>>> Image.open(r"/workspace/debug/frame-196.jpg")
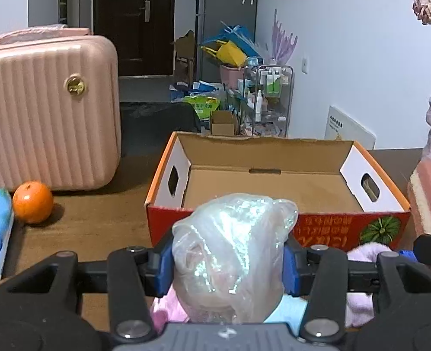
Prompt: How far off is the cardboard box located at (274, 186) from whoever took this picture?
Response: 1.8 feet

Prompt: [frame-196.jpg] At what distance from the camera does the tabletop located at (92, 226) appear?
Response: 1.4 feet

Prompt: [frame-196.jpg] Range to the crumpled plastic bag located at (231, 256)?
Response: 0.4 feet

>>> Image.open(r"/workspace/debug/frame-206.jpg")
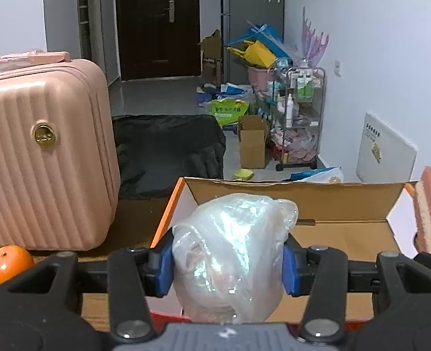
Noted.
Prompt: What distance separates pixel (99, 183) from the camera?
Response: 1.2 feet

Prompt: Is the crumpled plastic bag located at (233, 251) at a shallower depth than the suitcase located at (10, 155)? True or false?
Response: true

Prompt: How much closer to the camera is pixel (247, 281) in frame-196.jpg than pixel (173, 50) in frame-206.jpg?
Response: 13.9 feet

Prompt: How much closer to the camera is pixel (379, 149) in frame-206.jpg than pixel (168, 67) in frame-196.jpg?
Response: 10.9 feet

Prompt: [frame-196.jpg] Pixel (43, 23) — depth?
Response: 7.9 feet

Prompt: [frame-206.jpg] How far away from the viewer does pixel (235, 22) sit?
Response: 8.5 feet

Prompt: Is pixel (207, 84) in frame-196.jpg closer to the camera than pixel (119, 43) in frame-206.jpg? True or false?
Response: true

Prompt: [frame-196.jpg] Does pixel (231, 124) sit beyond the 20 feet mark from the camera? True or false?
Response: false

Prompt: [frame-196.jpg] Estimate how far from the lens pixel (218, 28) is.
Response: 9.1 feet

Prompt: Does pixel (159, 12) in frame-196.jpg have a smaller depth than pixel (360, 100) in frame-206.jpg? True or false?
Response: false

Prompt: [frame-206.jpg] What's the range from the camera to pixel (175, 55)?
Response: 14.4 feet

